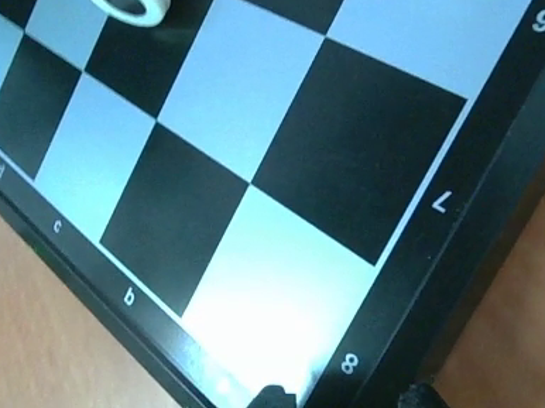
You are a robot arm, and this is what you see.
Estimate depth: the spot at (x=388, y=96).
10.5 cm
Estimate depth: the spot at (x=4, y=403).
17.4 cm
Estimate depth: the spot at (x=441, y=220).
9.5 cm
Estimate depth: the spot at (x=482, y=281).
9.2 cm
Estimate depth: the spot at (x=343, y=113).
11.0 cm
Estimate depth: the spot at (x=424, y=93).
10.1 cm
